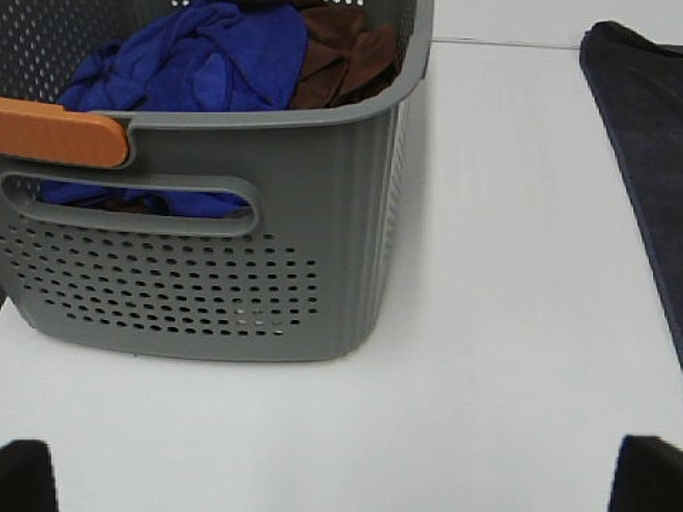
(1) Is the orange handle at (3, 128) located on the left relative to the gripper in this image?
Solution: yes
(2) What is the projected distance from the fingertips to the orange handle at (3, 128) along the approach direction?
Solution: About 20.1 cm.
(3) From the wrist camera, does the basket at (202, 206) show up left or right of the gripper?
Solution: Left, that's it.
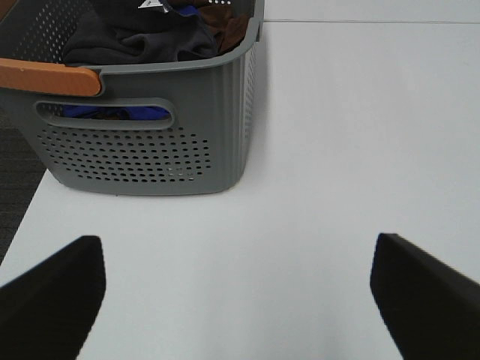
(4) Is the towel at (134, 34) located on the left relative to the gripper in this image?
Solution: yes
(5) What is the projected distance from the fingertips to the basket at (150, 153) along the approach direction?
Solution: About 24.9 cm.
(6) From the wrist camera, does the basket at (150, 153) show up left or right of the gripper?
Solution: Left, that's it.
